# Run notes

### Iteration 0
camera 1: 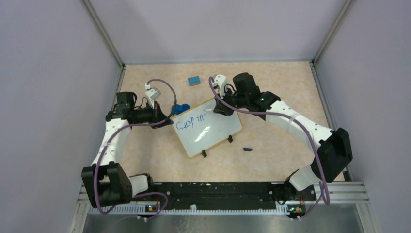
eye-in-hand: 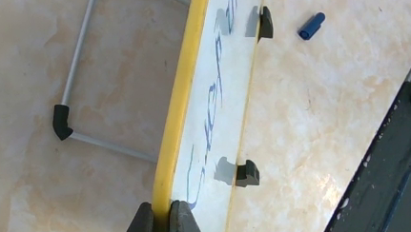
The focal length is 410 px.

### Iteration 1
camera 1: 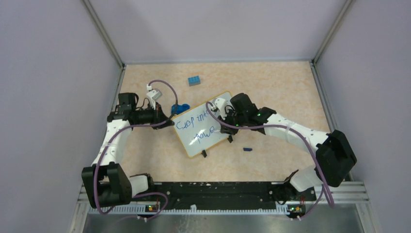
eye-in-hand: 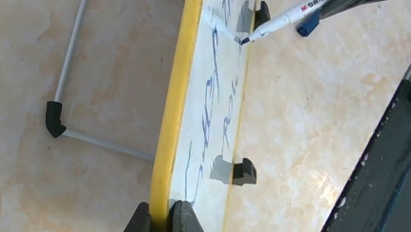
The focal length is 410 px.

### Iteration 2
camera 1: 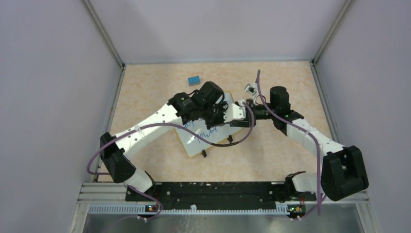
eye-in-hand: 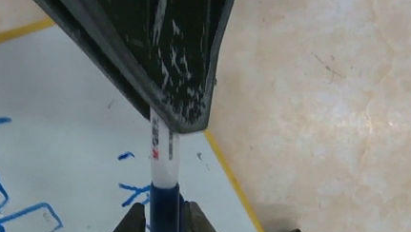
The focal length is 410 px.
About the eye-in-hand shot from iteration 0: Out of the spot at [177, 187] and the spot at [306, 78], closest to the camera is the spot at [177, 187].
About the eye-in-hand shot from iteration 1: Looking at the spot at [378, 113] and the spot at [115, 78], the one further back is the spot at [378, 113].
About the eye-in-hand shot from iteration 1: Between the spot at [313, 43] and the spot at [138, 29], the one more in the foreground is the spot at [138, 29].
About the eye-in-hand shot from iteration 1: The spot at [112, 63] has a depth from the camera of 323 mm.
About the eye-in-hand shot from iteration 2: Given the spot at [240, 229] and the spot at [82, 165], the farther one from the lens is the spot at [240, 229].
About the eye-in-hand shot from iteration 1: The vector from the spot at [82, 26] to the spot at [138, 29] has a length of 48 mm.
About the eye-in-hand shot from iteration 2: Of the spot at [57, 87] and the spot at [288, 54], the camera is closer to the spot at [57, 87].
